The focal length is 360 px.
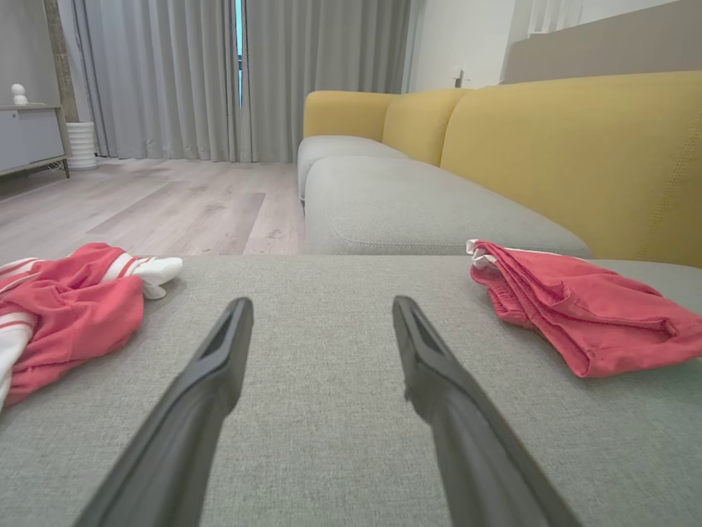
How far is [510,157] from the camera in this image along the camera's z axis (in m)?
1.169

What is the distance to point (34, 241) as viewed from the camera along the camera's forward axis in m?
1.360

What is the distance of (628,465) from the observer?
0.217m

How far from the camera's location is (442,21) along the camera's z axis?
2573 millimetres

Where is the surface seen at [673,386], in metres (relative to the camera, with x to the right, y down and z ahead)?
(0.247, 0.095, 0.281)

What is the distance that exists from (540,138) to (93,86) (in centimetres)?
378.5

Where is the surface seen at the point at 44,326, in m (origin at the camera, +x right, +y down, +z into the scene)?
(-0.215, 0.044, 0.228)

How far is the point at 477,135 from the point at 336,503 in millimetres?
1444

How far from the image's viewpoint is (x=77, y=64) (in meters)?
3.019

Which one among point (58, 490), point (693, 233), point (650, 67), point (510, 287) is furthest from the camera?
point (650, 67)

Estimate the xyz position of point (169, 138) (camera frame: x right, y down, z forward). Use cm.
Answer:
(-177.5, -122.4, 339.7)

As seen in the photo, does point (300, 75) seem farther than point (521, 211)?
Yes

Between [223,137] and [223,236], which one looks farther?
[223,137]

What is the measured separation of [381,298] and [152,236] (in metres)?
1.479

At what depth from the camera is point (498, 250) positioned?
357 mm

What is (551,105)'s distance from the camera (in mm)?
1008

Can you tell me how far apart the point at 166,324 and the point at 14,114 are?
254.9cm

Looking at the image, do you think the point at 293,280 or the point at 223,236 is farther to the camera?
the point at 223,236

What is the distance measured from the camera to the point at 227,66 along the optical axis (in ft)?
10.684

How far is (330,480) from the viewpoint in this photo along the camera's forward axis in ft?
0.620

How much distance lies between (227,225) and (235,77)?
226.8cm

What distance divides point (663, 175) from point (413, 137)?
1467 mm

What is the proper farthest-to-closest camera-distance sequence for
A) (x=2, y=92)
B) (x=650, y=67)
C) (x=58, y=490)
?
(x=2, y=92) > (x=650, y=67) > (x=58, y=490)
